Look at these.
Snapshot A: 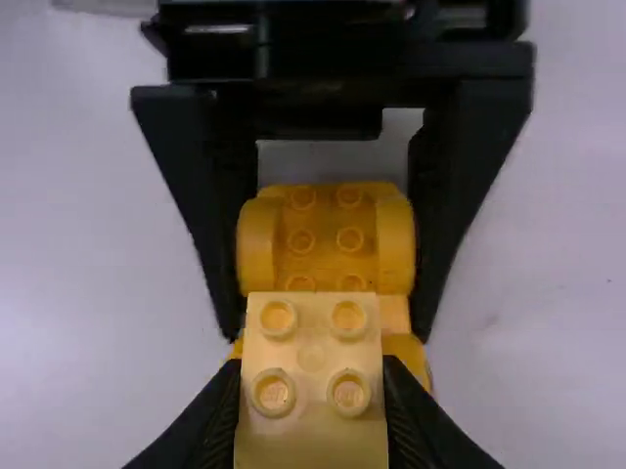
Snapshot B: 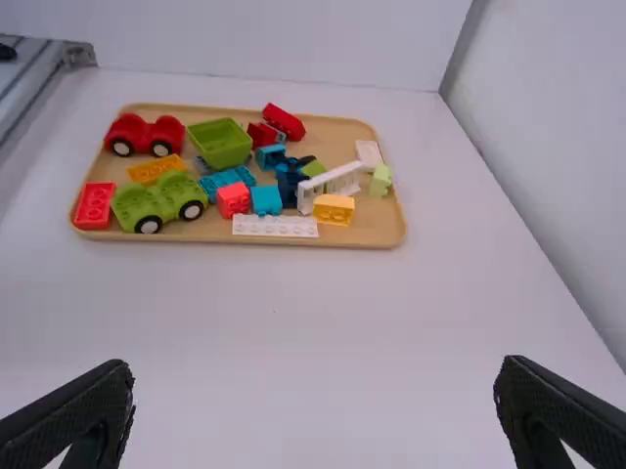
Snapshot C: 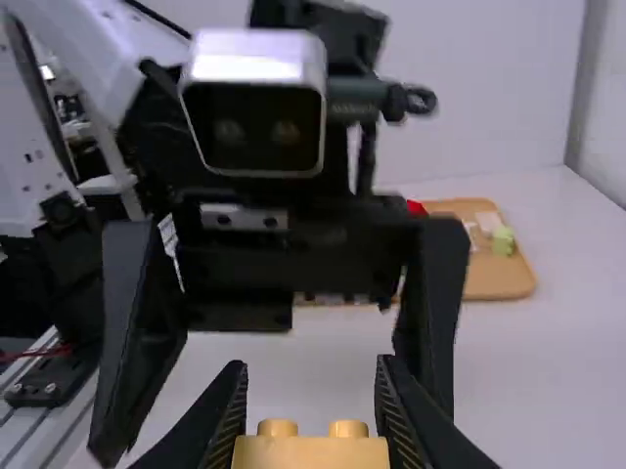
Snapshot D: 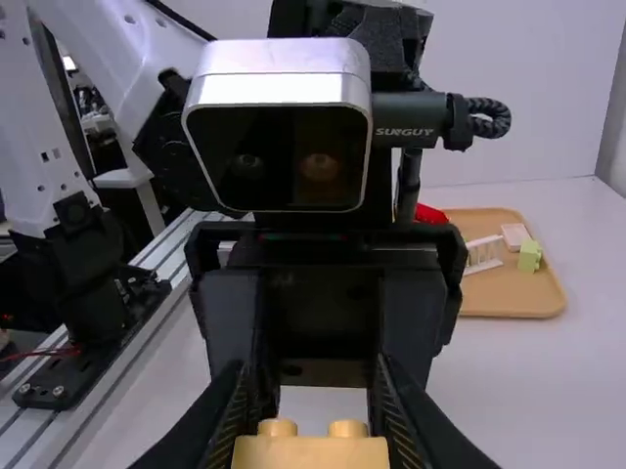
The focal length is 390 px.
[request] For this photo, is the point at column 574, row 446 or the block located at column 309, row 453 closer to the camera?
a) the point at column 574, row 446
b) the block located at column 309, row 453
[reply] b)
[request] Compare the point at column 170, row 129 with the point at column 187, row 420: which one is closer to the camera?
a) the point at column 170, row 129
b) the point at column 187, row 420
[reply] b)
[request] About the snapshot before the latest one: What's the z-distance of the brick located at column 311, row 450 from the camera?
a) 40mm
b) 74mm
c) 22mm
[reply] b)
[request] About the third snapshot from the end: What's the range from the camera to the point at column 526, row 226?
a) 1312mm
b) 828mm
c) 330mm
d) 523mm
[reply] d)
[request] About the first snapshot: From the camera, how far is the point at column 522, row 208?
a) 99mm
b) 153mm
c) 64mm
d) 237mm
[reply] b)
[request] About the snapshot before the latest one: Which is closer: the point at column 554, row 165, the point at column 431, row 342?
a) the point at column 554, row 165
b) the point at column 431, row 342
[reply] b)
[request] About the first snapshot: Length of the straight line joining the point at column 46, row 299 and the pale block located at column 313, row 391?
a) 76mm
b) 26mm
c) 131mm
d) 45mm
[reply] c)
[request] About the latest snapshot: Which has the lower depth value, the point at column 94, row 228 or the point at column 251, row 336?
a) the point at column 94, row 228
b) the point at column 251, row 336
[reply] b)
